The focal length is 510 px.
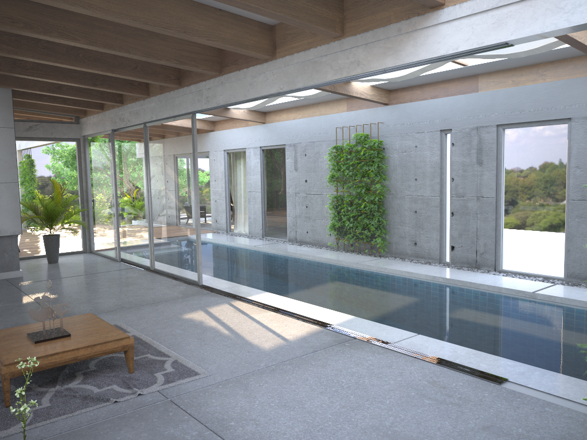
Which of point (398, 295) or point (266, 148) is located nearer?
point (398, 295)

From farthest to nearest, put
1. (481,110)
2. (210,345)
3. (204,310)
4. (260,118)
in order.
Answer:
(260,118) → (481,110) → (204,310) → (210,345)

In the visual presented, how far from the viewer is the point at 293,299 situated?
713 cm

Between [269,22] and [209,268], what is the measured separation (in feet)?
17.6

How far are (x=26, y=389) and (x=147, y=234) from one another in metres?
5.57

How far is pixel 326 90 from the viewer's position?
9249mm

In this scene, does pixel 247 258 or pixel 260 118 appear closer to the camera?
pixel 247 258

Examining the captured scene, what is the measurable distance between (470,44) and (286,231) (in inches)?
368

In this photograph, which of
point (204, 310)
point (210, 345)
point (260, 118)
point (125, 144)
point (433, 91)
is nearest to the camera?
point (210, 345)

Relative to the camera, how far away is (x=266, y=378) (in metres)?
4.40

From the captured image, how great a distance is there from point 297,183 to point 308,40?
709 centimetres

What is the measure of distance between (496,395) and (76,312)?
5222 mm

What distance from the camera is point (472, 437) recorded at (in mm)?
3367

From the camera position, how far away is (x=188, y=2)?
5295mm

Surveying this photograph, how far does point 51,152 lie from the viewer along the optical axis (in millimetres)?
11450

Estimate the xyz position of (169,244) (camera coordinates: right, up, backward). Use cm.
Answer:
(-219, -44, -895)

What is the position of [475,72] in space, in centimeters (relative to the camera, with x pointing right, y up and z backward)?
(308, 250, -861)

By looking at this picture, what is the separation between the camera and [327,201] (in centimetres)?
1176

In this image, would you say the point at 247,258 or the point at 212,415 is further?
the point at 247,258

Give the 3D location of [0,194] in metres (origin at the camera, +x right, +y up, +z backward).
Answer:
(-5.17, 0.45, -8.96)

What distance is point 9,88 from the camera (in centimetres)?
852

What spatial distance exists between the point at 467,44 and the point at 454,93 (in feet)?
17.3

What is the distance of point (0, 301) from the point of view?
7400mm
